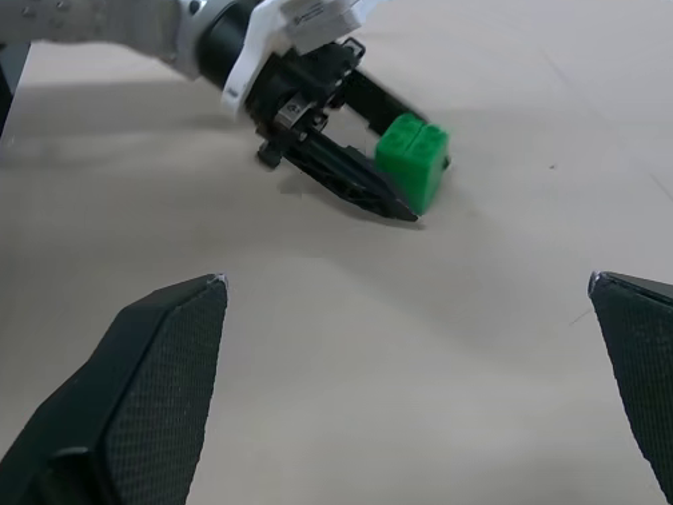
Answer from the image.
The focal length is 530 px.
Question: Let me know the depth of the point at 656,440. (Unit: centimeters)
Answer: 7.9 cm

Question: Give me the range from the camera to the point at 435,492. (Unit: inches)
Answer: 6.7 in

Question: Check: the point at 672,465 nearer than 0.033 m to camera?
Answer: no

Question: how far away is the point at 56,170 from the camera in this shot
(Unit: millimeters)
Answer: 302 mm

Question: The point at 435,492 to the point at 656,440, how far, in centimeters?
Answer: 10.5 cm

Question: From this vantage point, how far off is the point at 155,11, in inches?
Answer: 9.6 in

